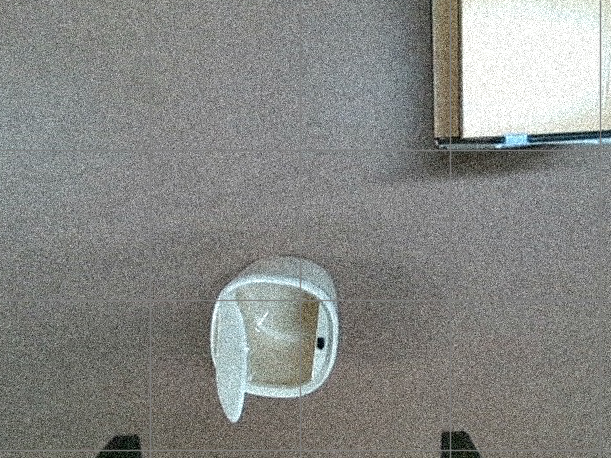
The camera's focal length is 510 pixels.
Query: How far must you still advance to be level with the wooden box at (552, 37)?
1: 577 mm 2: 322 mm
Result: 2
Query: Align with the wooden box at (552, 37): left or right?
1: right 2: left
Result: 1
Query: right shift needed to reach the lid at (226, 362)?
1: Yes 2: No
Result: 2
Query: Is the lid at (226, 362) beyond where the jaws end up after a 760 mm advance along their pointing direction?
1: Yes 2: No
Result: 2
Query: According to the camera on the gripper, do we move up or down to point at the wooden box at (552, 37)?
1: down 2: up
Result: 2
